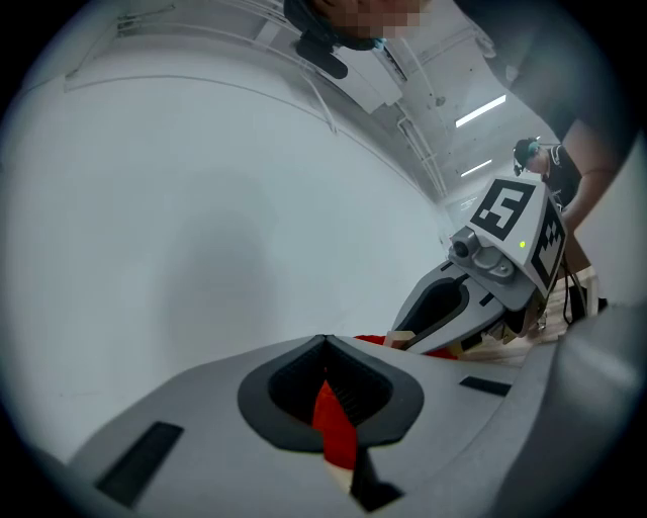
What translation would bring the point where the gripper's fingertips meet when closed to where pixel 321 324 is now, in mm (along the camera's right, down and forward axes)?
(-13, 123, 289)

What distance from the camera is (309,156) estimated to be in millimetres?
610

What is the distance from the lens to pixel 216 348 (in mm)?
231

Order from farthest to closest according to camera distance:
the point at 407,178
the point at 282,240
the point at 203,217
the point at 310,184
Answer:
the point at 407,178 > the point at 310,184 > the point at 282,240 > the point at 203,217

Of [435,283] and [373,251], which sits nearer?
[435,283]

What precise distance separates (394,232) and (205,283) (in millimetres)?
1021

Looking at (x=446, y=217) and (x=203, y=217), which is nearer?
(x=203, y=217)

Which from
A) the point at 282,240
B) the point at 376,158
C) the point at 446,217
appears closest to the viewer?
the point at 282,240

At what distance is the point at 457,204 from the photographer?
4.211 metres

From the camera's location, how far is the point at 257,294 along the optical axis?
0.318 meters

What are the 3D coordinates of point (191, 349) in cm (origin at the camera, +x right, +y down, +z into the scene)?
(-24.1, 16.4, 20.2)

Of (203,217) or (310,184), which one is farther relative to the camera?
(310,184)

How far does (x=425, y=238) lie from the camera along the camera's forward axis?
4.999ft

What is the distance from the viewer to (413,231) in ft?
4.285

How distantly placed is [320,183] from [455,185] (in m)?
6.287

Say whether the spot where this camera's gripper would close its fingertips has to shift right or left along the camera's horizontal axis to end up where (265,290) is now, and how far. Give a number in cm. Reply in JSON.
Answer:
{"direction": "left", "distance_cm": 14.1}

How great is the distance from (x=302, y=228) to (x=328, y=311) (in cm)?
25.9

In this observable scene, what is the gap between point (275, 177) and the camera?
1.483 ft

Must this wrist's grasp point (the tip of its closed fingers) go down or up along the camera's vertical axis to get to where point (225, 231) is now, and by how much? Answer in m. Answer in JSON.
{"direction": "up", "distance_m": 0.118}

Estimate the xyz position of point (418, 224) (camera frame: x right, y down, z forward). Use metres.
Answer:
(1.028, -0.388, 1.498)

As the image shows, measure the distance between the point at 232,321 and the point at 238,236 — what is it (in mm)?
189

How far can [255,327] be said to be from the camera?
0.958ft

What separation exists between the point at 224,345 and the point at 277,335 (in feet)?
0.372

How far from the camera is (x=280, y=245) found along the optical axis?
0.394 m

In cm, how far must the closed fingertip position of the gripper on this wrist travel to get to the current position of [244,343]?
25.8

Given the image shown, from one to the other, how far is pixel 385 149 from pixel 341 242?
7.257 ft

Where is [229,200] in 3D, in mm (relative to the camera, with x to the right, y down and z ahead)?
(-237, -148, 337)
